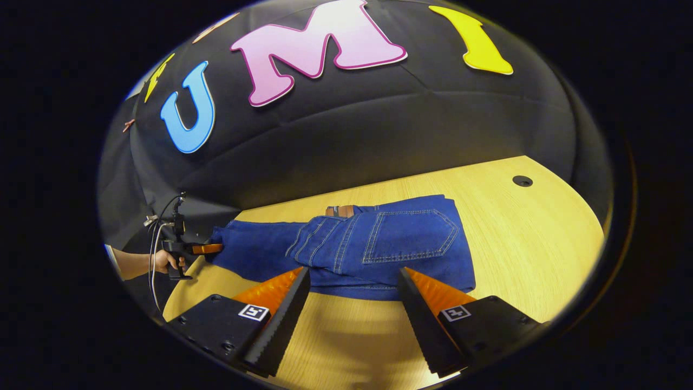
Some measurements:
[request] How far from the camera would you say pixel (286,147) is, in metres?
[reply] 0.405 meters from the camera.
[request] How much farther from the camera is pixel (278,177) than pixel (351,86), in metres?
[reply] 0.179 meters farther.
[request] Give me the range from the camera to pixel (323,195). Measure in metres.
[reply] Maybe 0.504 meters.
[request] Tell me which of pixel (406,210) and pixel (222,260) sits nearer to the lens.
[reply] pixel (406,210)
[request] Please tell me the depth of pixel (288,261) as seen from the camera. Measure in metres.
[reply] About 0.294 meters.
[request] Calculate the distance from pixel (406,210) to pixel (278,177). Measure in metres.
[reply] Somewhere around 0.370 meters.
